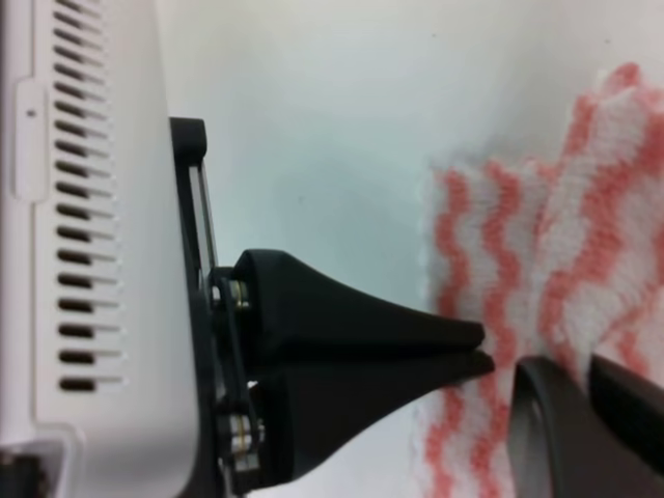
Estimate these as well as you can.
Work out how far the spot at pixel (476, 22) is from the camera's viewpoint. 21.0 centimetres
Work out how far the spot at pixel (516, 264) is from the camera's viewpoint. 19.6 centimetres
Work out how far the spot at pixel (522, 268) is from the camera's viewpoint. 19.5 centimetres
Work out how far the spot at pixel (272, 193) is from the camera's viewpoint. 25.0 centimetres
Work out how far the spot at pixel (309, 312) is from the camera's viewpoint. 15.4 centimetres
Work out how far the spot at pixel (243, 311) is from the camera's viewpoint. 15.5 centimetres
